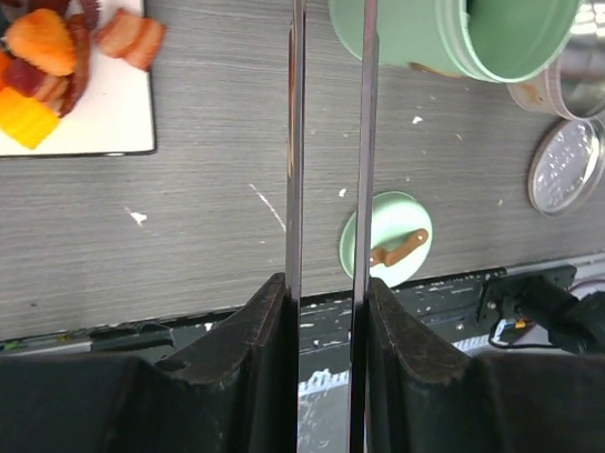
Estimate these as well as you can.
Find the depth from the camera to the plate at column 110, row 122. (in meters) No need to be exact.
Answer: Around 0.30m
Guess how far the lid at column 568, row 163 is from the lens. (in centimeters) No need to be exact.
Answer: Around 58cm
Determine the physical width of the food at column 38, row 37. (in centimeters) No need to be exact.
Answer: Around 3cm
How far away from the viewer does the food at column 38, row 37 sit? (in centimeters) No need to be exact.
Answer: Around 23cm
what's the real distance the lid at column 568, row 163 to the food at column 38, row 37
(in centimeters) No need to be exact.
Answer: Around 60cm
